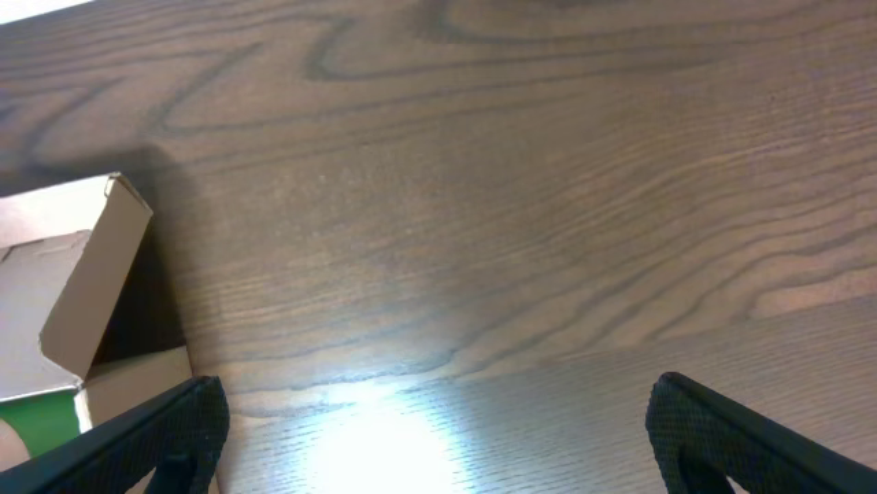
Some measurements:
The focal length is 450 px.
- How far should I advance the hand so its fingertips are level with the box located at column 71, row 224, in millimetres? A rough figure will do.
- 233 mm.
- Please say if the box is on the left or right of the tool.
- Left.
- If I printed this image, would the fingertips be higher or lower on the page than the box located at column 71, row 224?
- Lower.
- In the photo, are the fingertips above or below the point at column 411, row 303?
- Below.
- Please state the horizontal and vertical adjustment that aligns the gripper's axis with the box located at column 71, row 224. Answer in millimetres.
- Left: 273 mm, down: 52 mm.
